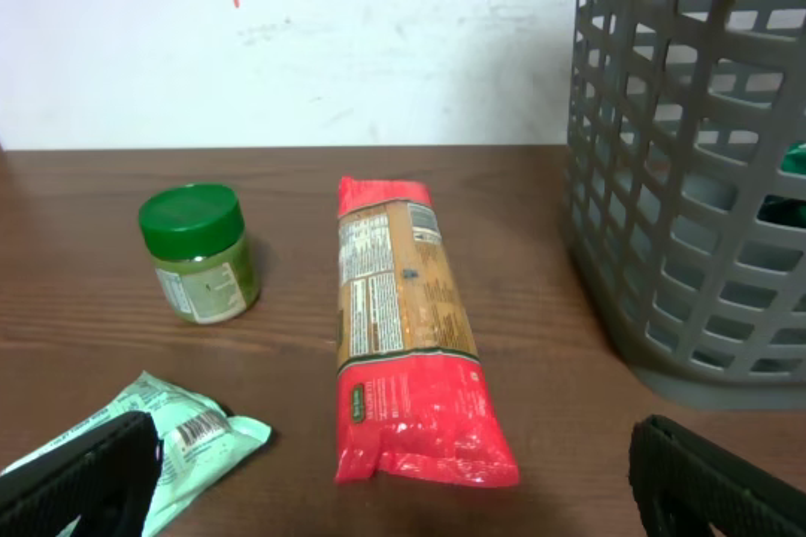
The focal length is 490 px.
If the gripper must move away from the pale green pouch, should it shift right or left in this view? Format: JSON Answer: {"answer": "right"}
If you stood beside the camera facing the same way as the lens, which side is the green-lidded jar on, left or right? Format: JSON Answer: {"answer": "left"}
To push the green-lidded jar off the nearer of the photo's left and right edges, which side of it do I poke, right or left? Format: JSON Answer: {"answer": "right"}
